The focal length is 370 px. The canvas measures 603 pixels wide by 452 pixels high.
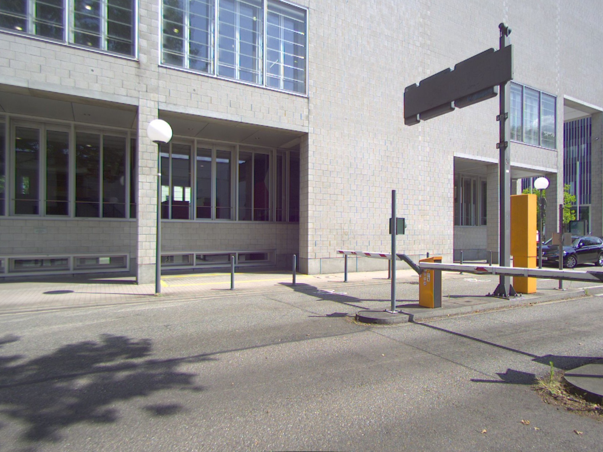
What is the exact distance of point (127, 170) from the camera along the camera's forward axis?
1257 cm

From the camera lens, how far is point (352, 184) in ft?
45.6

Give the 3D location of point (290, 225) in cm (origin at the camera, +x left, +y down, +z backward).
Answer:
(44, -4, -1553)

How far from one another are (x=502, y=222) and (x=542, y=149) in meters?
15.6

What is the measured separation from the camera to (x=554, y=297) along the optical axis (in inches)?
327

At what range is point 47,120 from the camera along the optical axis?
11750 mm

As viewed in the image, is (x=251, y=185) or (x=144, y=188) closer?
(x=144, y=188)

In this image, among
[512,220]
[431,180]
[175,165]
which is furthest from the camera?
[175,165]

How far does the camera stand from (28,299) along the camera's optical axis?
775 centimetres

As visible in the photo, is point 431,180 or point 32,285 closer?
point 32,285

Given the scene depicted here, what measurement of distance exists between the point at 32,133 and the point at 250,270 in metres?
9.85

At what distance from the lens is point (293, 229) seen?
15.6m

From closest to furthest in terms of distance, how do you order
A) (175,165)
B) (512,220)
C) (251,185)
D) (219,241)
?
(512,220) < (219,241) < (251,185) < (175,165)

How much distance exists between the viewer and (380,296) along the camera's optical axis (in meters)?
8.48

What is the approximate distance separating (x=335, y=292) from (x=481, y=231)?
15923 mm

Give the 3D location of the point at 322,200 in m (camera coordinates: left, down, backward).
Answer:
(-0.74, -0.89, -13.21)

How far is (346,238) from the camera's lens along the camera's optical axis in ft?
45.0

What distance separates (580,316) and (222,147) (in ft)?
40.3

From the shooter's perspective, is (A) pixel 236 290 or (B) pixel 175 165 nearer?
(A) pixel 236 290

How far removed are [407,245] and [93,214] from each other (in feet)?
38.4

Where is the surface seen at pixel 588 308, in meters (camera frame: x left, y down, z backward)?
(-5.61, 1.55, -7.13)

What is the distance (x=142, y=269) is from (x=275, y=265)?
570 cm

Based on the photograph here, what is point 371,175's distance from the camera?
564 inches
